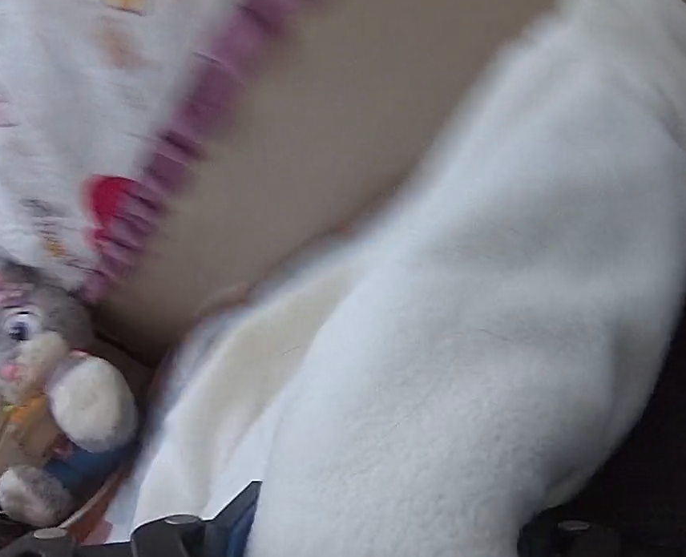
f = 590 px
- What depth does the camera see the surface at (153, 220) at? Reply in plain English.
- It's roughly 66.3cm from the lens.
- What depth does the camera see the surface at (357, 214) at? Reply in plain English.
- It's roughly 54.2cm from the lens.
- What depth does the camera see the stuffed rabbit at (54, 383) at? Reply in plain English.
- It's roughly 77.4cm from the lens.
- What depth does the camera see the surface at (146, 99) at? Reply in plain English.
- It's roughly 50.5cm from the lens.
- What depth does the camera see the surface at (121, 97) at? Reply in plain English.
- It's roughly 50.9cm from the lens.
- What depth does the camera see the surface at (273, 183) at? Reply in plain English.
- It's roughly 55.9cm from the lens.
